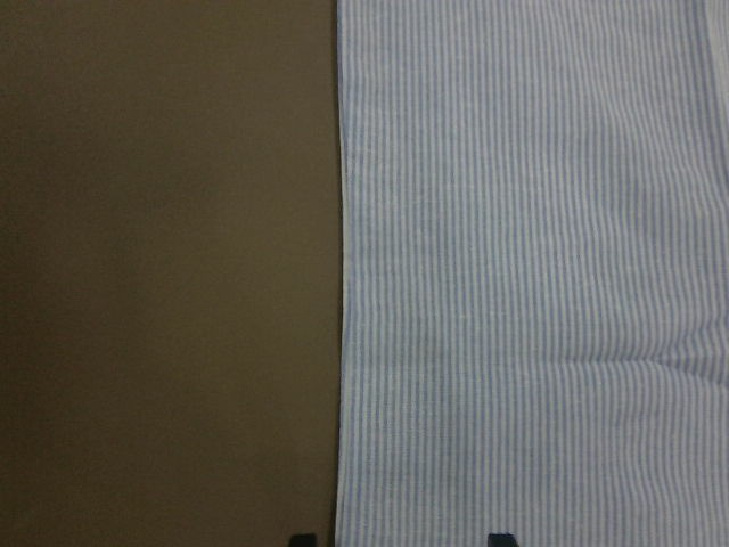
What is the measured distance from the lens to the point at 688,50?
0.618 ft

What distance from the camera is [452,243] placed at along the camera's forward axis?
17.4cm

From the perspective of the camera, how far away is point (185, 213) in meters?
0.172

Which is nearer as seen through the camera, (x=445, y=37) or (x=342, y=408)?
(x=342, y=408)

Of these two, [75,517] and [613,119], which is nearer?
[75,517]

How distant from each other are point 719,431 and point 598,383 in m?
0.041

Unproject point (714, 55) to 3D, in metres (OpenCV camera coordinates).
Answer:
(0.124, -0.079, 0.187)

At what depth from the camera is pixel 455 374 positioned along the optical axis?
0.168 metres

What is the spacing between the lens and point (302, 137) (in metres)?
0.178

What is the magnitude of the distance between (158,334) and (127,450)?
36 millimetres

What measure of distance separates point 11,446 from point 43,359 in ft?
0.087

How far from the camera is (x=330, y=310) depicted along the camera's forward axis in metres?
0.169

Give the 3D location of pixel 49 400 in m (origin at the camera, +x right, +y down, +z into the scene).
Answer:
(-0.095, 0.037, 0.160)

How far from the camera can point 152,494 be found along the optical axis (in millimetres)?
157

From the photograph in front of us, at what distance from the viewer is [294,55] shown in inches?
7.20

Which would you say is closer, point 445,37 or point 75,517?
point 75,517

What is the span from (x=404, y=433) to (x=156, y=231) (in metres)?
0.101

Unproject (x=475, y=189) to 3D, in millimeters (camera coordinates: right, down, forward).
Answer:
(37, -29, 177)

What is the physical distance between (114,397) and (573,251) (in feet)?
0.500

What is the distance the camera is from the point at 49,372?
16.1 centimetres

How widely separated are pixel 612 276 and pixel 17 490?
19.6cm
